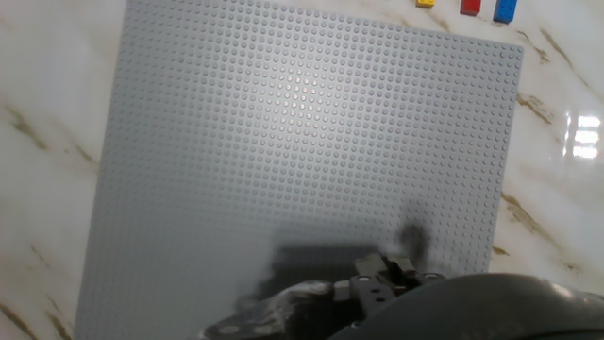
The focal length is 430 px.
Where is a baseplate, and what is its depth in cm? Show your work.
Pixel: (309, 124)
Edges: (102, 160), (494, 222)
Size in the image = √((494 - 102)² + (222 - 160)²) = 397 px
Actual size ≈ 37.8 cm
Distance from the camera = focal length · actual size / size in the image = 430 · 37.8 / 397 = 40.9 cm
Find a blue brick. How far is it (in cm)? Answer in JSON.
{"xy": [500, 17], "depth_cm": 41.0}
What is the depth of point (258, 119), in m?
0.41
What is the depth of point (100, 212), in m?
0.40
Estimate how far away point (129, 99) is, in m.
0.40
